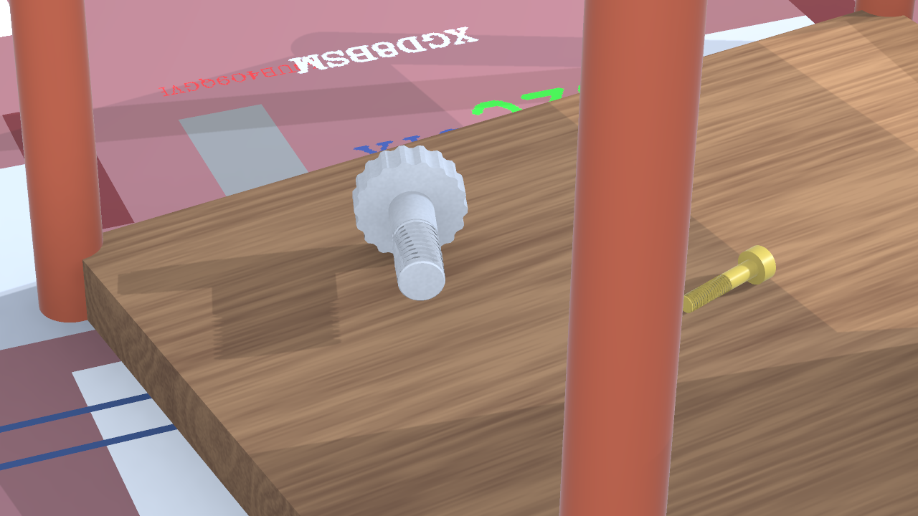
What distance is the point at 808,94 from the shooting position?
579 millimetres

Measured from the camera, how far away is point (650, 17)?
0.29m

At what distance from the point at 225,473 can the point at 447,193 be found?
79 millimetres

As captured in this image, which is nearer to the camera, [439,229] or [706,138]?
[439,229]

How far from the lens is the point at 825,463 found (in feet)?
1.51

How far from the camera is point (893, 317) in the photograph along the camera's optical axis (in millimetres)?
502

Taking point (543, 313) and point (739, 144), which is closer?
point (543, 313)

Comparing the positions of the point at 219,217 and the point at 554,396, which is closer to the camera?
the point at 554,396

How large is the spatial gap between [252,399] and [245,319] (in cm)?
2.8

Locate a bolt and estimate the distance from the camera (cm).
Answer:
[746,269], 50.6 cm

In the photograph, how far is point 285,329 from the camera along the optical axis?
0.49 metres

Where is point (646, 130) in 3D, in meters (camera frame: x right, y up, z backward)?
(0.023, 0.016, -0.297)

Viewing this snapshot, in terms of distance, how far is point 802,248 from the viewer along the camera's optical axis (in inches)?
20.60

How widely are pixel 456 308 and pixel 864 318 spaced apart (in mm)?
84

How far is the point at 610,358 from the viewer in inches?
12.44

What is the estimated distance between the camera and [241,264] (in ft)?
1.69

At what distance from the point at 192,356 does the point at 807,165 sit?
153 millimetres

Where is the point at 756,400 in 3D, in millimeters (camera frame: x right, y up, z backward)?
(58, -28, -477)
